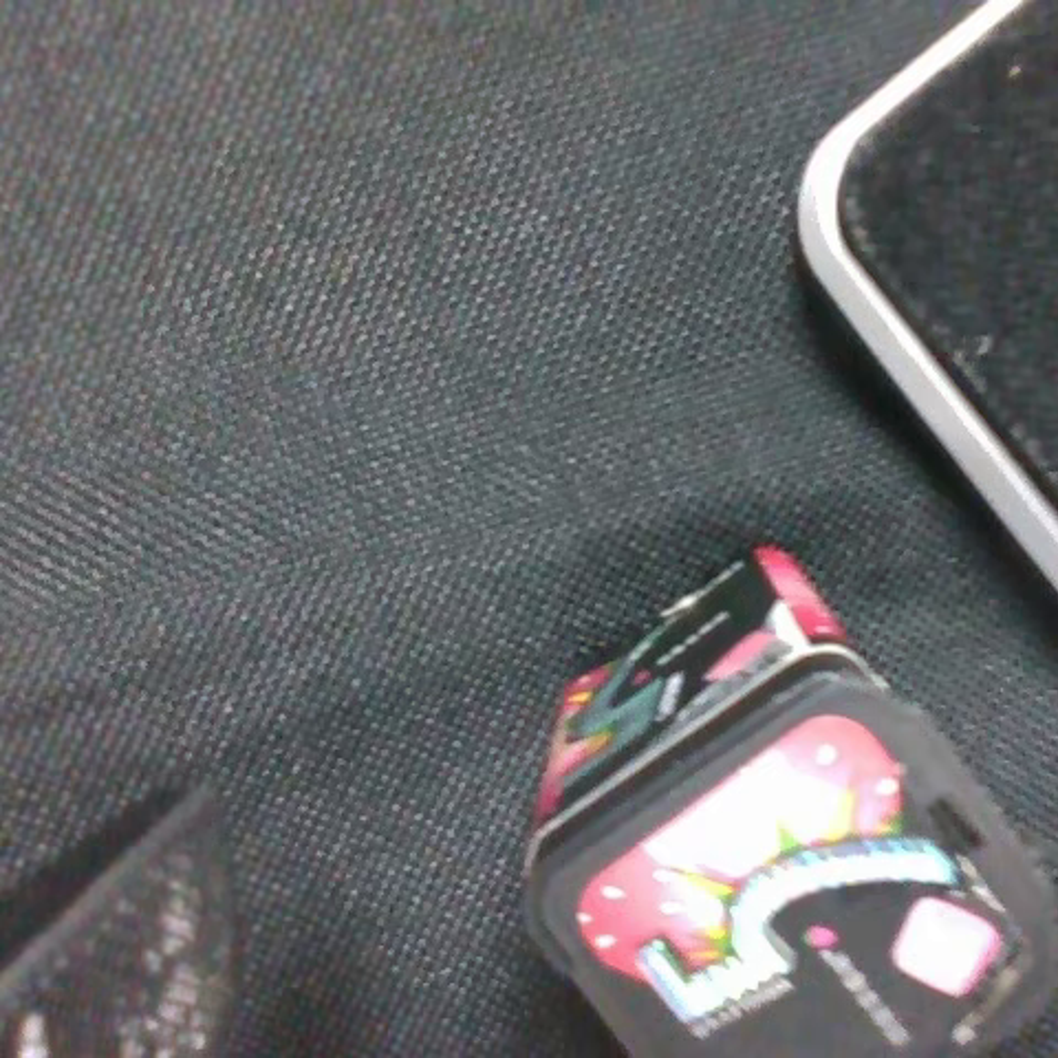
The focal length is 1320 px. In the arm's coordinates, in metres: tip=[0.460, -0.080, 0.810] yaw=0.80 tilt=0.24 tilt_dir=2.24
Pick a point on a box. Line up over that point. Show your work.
Box: pixel (783, 871)
Going straight down, the gripper lands at: (746, 852)
Offset right in the picture ≈ 0.004 m
Offset up in the picture ≈ -0.002 m
Picture right, in the arm's axes = (cos(yaw), sin(yaw)) = (cos(0.80), sin(0.80)) = (0.697, 0.717)
Picture up, in the arm's axes = (-sin(yaw), cos(yaw)) = (-0.717, 0.697)
Move = offset right * picture right + offset up * picture up = 0.004 * (0.697, 0.717) + (-0.002) * (-0.717, 0.697) = (0.004, 0.001) m
Goal = tip + move = (0.460, -0.080) + (0.004, 0.001) = (0.464, -0.079) m
Length of the move = sqrt(0.004^2 + 0.001^2) = 0.004 m
Lined up already (within 0.02 m)? 0.004 < 0.02, so yes
